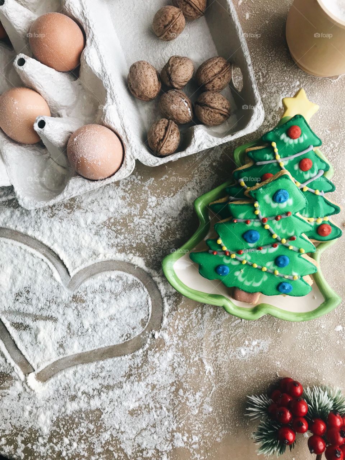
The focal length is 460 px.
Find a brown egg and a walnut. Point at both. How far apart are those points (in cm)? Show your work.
Brown egg: pixel (57, 41), depth ≈ 35.7 cm
Walnut: pixel (144, 81), depth ≈ 38.0 cm
Gap in the image plane ≈ 7.0 cm
Depth gap = 38.0 − 35.7 = 2.3 cm
Total distance = √(gap in the image plane² + depth gap²) = √(7.0² + 2.3²) = 7.4 cm
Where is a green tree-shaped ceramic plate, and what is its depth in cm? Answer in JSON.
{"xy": [220, 293], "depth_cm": 39.9}
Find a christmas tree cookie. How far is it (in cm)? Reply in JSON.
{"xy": [262, 243], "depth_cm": 37.0}
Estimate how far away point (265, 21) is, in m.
0.418
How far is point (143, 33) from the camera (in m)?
0.406
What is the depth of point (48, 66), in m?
0.375
